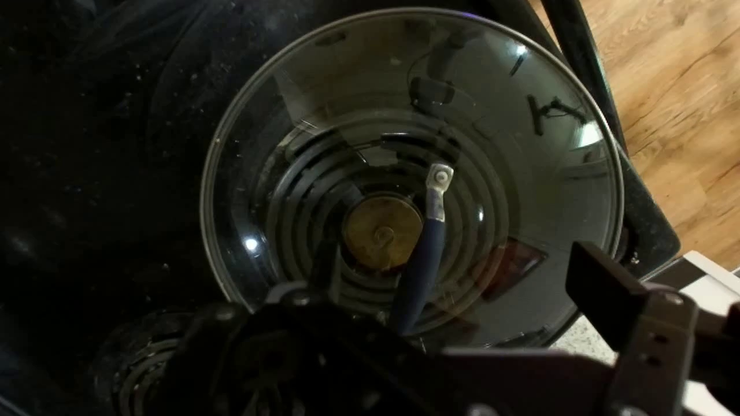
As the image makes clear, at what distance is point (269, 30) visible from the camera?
28.1 cm

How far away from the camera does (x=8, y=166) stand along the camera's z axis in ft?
1.024

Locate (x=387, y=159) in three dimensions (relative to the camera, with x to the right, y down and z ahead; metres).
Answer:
(0.010, -0.036, 0.303)

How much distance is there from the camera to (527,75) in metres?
0.281

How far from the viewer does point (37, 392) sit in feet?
1.265

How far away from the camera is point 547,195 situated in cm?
32.1

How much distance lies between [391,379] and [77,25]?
12.61 inches

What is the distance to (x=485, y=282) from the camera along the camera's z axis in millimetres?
347

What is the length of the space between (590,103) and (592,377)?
0.239 m

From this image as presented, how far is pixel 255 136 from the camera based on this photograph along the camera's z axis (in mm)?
301

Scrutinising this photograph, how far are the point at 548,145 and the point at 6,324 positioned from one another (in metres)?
0.463

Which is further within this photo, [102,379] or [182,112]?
[102,379]

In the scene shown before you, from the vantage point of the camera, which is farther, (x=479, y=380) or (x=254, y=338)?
(x=254, y=338)

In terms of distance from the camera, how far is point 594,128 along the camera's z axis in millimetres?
291

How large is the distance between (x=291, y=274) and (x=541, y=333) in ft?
0.714

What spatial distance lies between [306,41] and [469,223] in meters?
0.176

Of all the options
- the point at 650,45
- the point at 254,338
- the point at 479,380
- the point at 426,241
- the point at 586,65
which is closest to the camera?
the point at 479,380

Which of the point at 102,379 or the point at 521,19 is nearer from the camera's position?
the point at 521,19

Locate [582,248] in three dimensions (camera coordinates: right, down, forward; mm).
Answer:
(74, 14, 150)

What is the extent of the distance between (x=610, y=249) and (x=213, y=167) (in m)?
0.299

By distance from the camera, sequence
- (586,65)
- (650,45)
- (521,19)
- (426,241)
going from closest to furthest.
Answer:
(426,241)
(521,19)
(586,65)
(650,45)

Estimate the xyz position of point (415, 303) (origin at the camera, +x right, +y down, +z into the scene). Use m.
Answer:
(0.024, 0.053, 0.238)

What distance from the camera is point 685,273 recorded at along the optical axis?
132.1 cm
